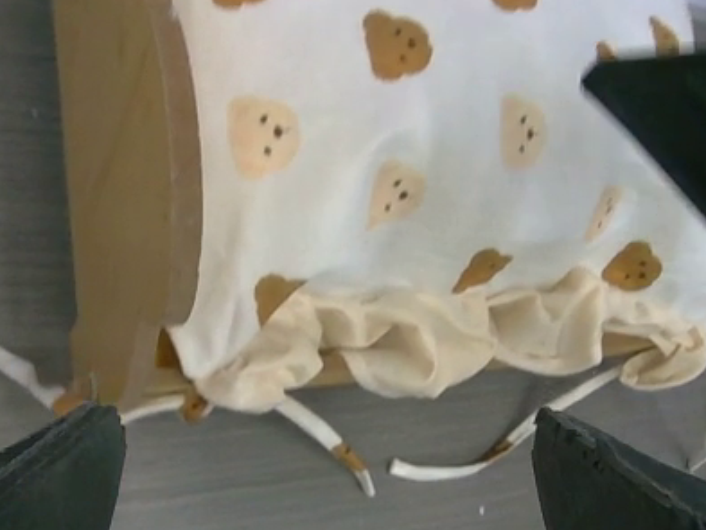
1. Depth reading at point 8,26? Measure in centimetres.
46.3
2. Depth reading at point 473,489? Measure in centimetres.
51.4
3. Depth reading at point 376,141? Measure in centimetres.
33.9
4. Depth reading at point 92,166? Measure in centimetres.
32.4
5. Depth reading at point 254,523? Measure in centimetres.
43.2
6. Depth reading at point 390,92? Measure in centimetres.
34.5
